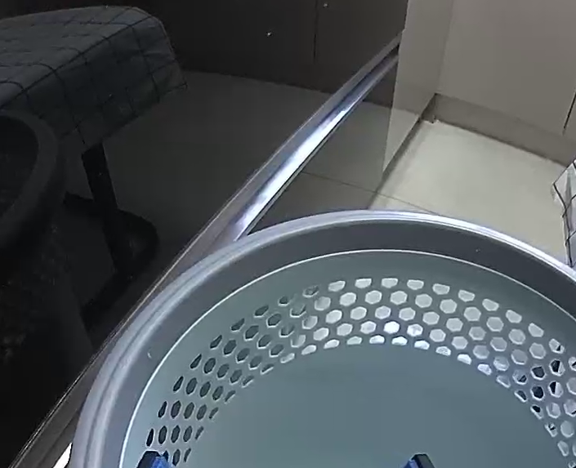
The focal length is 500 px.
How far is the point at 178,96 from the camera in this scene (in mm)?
287

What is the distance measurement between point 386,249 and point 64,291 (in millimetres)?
171

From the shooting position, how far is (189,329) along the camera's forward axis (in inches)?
8.56

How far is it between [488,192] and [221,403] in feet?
3.222

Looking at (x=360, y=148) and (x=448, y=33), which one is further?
(x=448, y=33)

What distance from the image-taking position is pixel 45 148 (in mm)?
206

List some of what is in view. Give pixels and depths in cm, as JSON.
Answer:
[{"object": "grey perforated waste basket", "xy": [450, 234], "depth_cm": 25.2}]

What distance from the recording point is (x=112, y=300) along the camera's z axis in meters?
0.286

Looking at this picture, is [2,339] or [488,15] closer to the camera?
[2,339]

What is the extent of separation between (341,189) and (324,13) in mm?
290

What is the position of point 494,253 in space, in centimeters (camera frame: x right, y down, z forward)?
(10.7, 0.7, 24.6)

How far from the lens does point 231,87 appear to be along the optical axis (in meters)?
0.341

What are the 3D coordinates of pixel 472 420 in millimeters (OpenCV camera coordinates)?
(123, 118, 297)

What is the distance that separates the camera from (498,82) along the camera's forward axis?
117.3 centimetres

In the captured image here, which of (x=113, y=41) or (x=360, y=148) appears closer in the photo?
(x=113, y=41)

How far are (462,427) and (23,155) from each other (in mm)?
304

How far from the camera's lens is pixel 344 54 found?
1.731ft

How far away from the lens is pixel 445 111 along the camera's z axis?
4.235 feet
